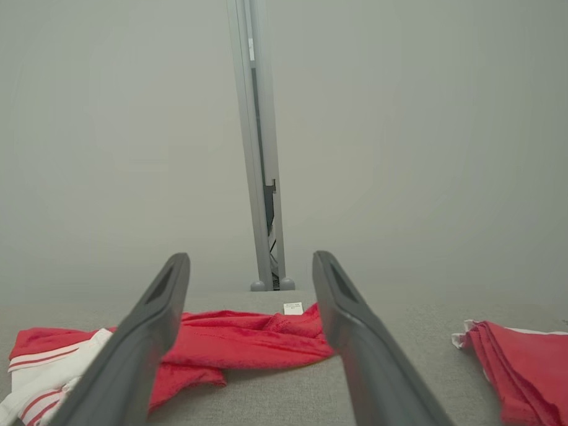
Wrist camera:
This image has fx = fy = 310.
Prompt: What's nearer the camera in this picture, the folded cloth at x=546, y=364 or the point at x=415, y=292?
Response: It looks like the folded cloth at x=546, y=364 is nearer.

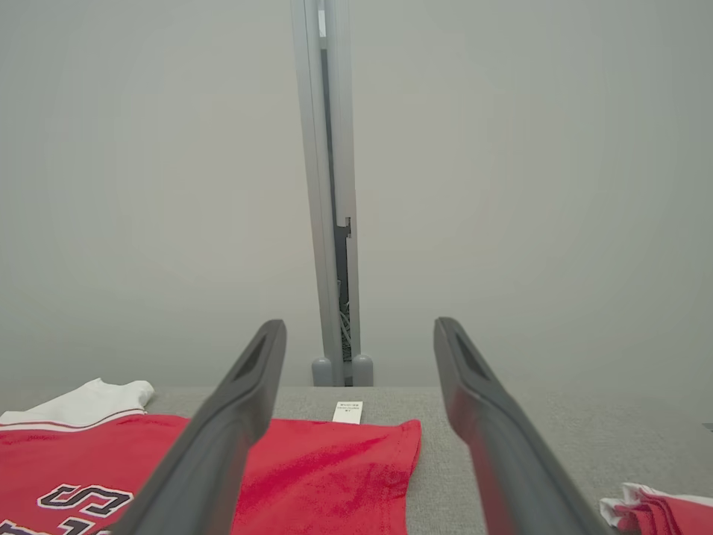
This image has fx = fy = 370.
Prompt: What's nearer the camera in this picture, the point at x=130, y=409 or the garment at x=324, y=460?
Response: It looks like the garment at x=324, y=460 is nearer.

